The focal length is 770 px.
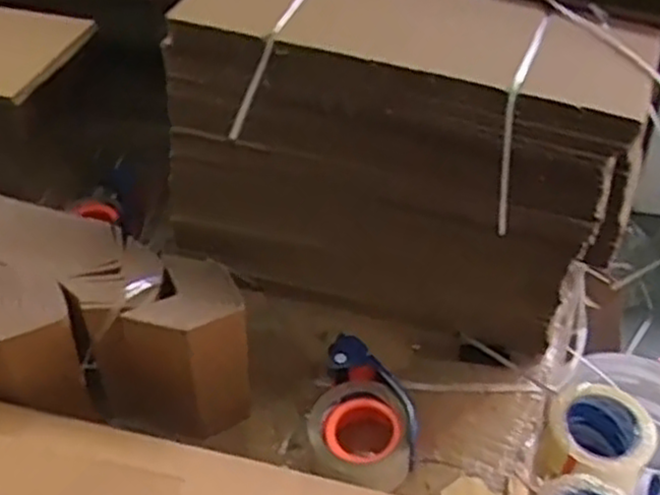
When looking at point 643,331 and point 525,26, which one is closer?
point 525,26

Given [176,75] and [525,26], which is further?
[176,75]

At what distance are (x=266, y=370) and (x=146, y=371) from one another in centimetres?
16.5

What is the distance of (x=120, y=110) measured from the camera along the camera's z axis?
39.86 inches

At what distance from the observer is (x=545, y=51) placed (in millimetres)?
817

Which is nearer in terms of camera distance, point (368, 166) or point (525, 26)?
point (525, 26)

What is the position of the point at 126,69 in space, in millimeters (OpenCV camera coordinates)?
(-257, -225, 981)

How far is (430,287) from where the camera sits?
0.888 meters

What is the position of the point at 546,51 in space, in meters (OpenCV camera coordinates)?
(0.230, -0.209, 0.813)

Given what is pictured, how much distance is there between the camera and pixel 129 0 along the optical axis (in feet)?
3.039

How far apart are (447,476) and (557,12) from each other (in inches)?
18.59

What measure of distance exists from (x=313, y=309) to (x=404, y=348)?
11.8 centimetres

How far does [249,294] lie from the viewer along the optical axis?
92.7 centimetres

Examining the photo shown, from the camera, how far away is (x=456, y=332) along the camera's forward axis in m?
0.929

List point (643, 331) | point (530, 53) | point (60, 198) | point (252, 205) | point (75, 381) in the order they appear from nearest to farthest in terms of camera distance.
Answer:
point (530, 53)
point (75, 381)
point (252, 205)
point (60, 198)
point (643, 331)

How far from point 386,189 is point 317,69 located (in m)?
0.148

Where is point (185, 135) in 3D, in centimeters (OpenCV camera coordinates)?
(-15.5, -12.0, 83.3)

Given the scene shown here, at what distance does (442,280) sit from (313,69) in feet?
0.991

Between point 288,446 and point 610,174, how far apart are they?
0.419 m

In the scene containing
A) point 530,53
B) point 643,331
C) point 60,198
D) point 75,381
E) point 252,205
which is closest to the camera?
point 530,53

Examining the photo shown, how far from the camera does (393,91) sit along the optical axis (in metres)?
0.688

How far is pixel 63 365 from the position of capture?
720 mm

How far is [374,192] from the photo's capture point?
2.599 ft
